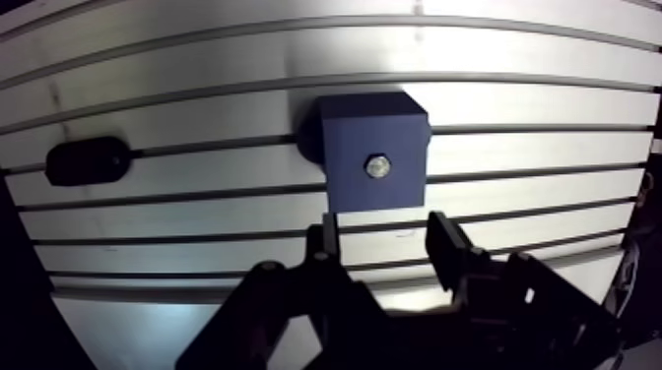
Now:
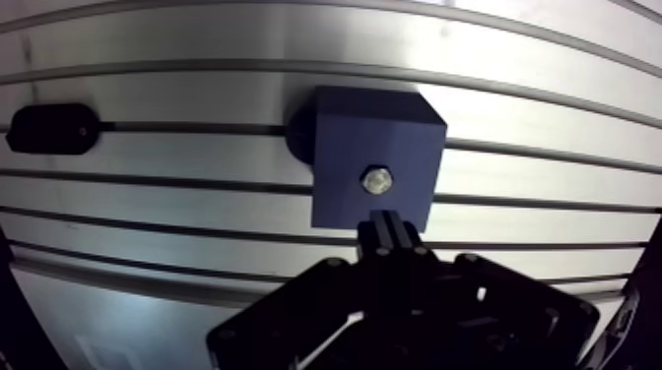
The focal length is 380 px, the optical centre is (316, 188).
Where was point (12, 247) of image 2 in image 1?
[52, 278]
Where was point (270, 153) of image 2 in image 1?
[284, 158]
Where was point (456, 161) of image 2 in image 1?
[445, 145]
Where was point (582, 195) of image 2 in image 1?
[564, 160]
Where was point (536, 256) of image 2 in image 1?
[531, 221]
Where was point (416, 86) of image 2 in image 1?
[401, 85]
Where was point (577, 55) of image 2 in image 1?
[538, 37]
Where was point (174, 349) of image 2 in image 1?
hidden
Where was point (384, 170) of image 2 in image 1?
[382, 157]
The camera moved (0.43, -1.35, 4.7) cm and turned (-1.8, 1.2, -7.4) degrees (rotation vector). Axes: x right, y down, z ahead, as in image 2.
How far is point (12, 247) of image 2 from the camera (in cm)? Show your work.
Match in image 1: (52, 278)
Lens distortion: too large to triangulate
Depth ≈ 35.8 cm
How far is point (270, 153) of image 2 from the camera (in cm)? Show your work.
Match in image 1: (284, 158)
Lens distortion: small
Corrected for the turn = (284, 158) rotated by (1.8, -1.2, 7.4) degrees = (281, 142)
Parallax in x = 281 - 270 = 11 px
Pixels from centre = 281 - 316 = -35 px
Depth = (focal length · move right - pixels from centre · move ahead) / parallax = (380 · 0.43 - (-35) · 4.7) / 11 = (163.4 - (-164.5)) / 11 = 327.9 / 11 = 29.8 cm
